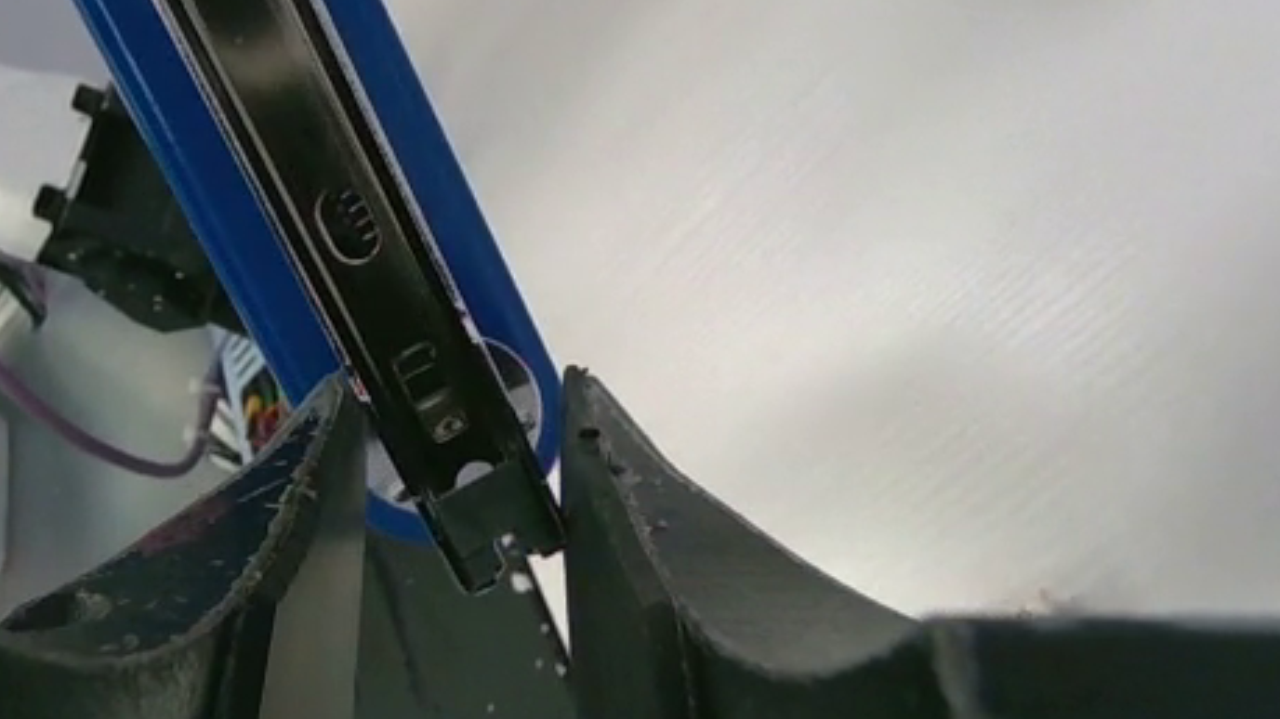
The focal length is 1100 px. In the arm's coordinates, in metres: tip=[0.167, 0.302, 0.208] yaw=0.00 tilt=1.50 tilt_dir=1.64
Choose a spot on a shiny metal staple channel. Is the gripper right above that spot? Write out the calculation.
Shiny metal staple channel: pixel (263, 71)
Where the gripper would land: (471, 397)
Offset right in the image ≈ 0.012 m (measured in the arm's xy plane; from this camera angle, the point appears left of the landing spot)
Offset up in the image ≈ 0.020 m
Image right, in the arm's axes = (cos(yaw), sin(yaw)) = (cos(0.00), sin(0.00)) = (1.000, 0.000)
Image up, in the arm's axes = (-sin(yaw), cos(yaw)) = (0.000, 1.000)
Move = offset right * image right + offset up * image up = 0.012 * (1.000, 0.000) + 0.020 * (0.000, 1.000) = (0.012, 0.020) m
Target = tip + move = (0.167, 0.302) + (0.012, 0.020) = (0.179, 0.322) m
Length of the move = sqrt(0.012^2 + 0.020^2) = 0.023 m
Lined up (within 0.02 m)? 0.023 >= 0.02, so no
